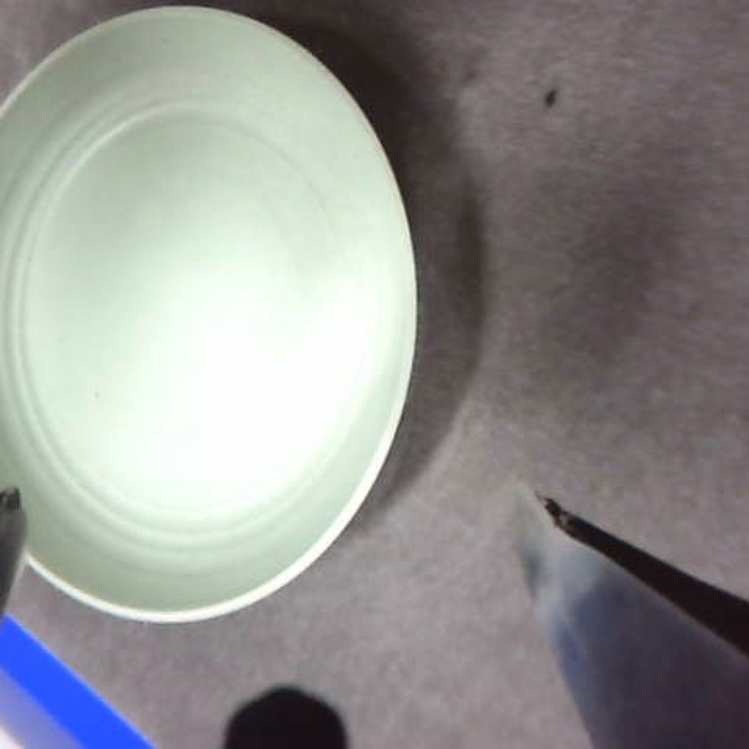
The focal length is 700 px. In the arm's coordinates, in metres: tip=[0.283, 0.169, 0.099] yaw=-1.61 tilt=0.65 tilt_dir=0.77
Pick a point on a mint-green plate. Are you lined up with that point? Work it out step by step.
Mint-green plate: pixel (177, 280)
Where the gripper would land if lowered vertically: (417, 476)
Offset right in the image ≈ -0.084 m
Offset up in the image ≈ 0.066 m
Image right, in the arm's axes = (cos(yaw), sin(yaw)) = (cos(-1.61), sin(-1.61)) = (-0.039, -0.999)
Image up, in the arm's axes = (-sin(yaw), cos(yaw)) = (0.999, -0.039)
Move = offset right × image right + offset up × image up = -0.084 × (-0.039, -0.999) + 0.066 × (0.999, -0.039) = (0.069, 0.081) m
Target = tip + move = (0.283, 0.169) + (0.069, 0.081) = (0.352, 0.250) m
Distance to move = √(0.069² + 0.081²) = 0.106 m
Lined up (within 0.02 m)? 0.106 ≥ 0.02, so no
